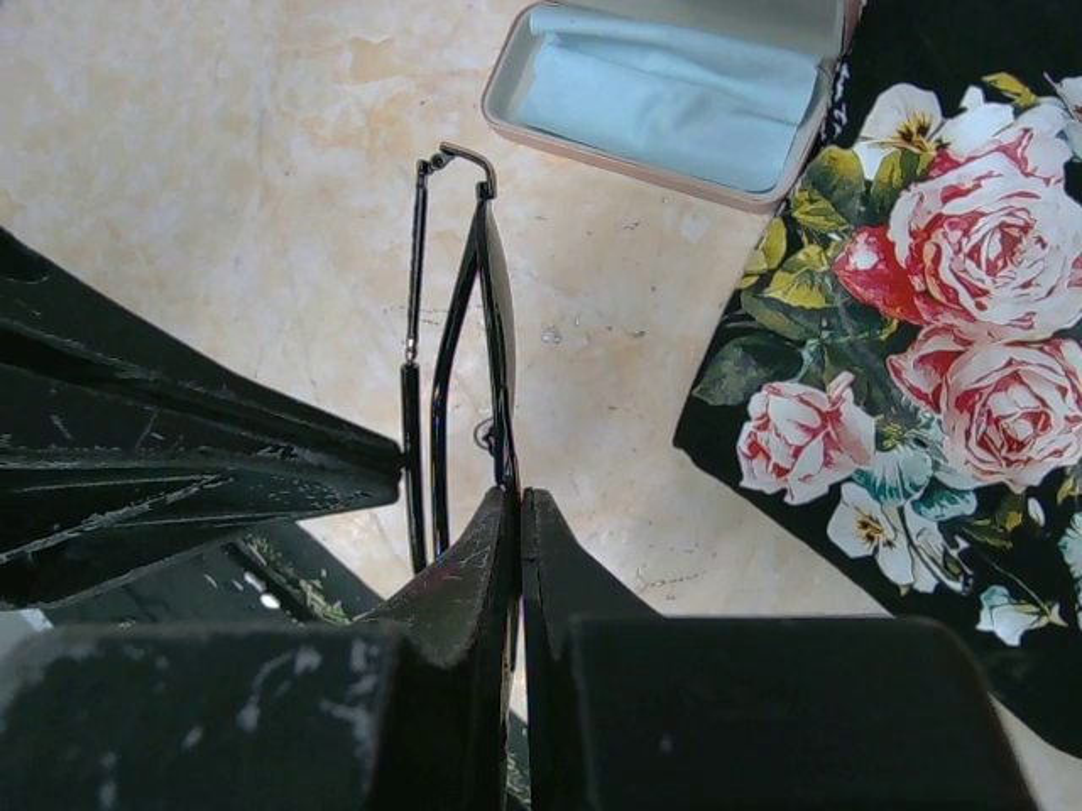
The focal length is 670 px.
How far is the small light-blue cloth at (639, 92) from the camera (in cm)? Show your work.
Real size ≈ 13.6 cm
Opposite edges: (535, 71), (796, 126)
Size in pixels = √((796 − 535)² + (126 − 71)²) = 267 px
Depth = focal length × real size ÷ size in pixels = 670 × 13.6 ÷ 267 = 34.1 cm
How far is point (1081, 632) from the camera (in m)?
0.236
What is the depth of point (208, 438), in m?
0.118
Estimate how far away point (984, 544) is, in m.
0.246
